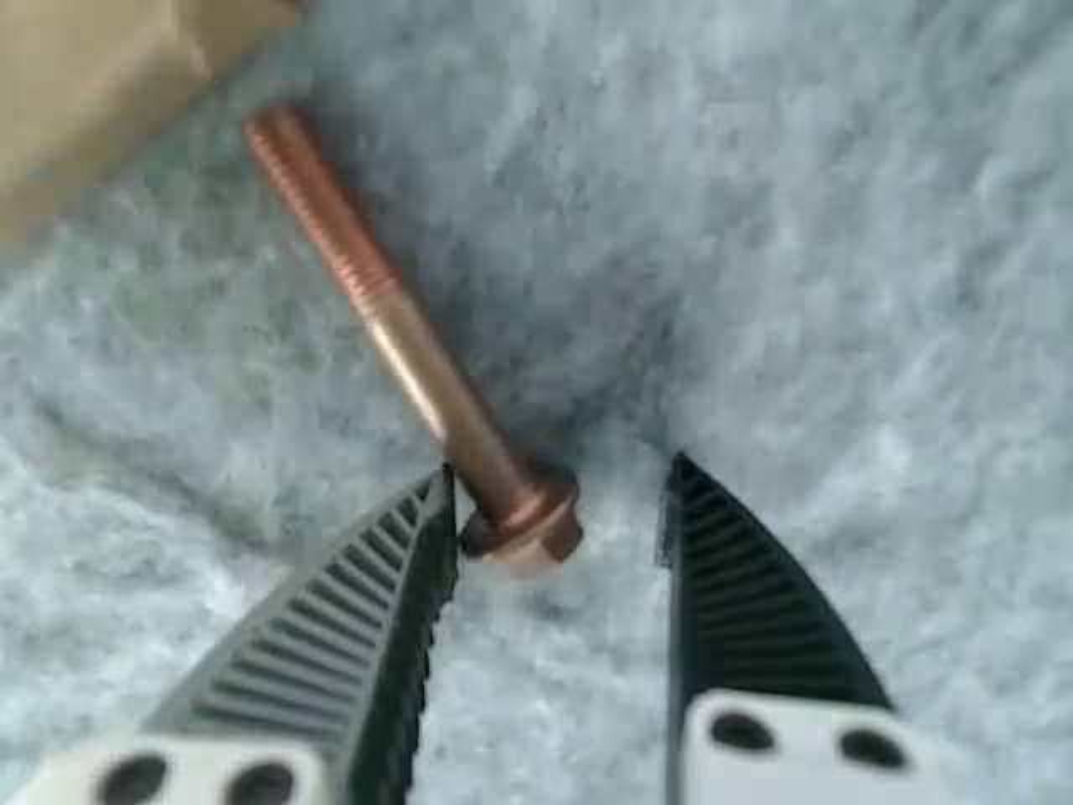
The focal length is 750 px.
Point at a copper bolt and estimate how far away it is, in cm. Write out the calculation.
Location: (404, 344)
Opposite edges: (339, 180), (547, 565)
Size in the image = √((547 - 339)² + (565 - 180)²) = 438 px
True size ≈ 6.3 cm
Depth = focal length · true size / size in the image = 750 · 6.3 / 438 = 10.8 cm
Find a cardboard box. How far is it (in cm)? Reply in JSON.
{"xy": [84, 69], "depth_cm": 9.1}
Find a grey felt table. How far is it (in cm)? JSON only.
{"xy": [839, 252], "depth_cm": 10.8}
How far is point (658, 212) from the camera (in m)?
0.106
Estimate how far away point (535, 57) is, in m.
0.098
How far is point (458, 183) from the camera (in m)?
0.105
